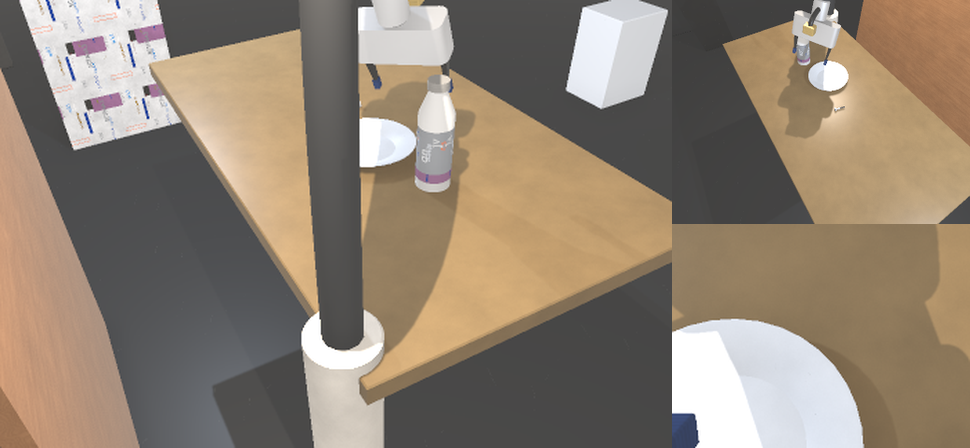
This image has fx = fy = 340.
<question>Estimate the camera's range to the surface at (x=738, y=403). (in millimetres)</question>
<answer>Roughly 214 millimetres</answer>
<question>Please tell me the depth of the surface at (x=871, y=443) as seen from the camera. (in millimetres)</question>
<answer>Roughly 218 millimetres</answer>
<question>Depth to the surface at (x=767, y=367), please. (in millimetres)</question>
<answer>Roughly 211 millimetres</answer>
<question>Give me the direct distance from the surface at (x=917, y=437) to the surface at (x=738, y=403). (in millimetres)</question>
<answer>Roughly 115 millimetres</answer>
<question>How far from the camera would you say the surface at (x=722, y=419) is? (in millimetres)</question>
<answer>Roughly 213 millimetres</answer>
<question>Depth estimate for the surface at (x=917, y=437), please. (in millimetres)</question>
<answer>Roughly 218 millimetres</answer>
<question>Straight-line distance, the surface at (x=871, y=443) to the surface at (x=722, y=419)? (in millimetres)</question>
<answer>Roughly 93 millimetres</answer>
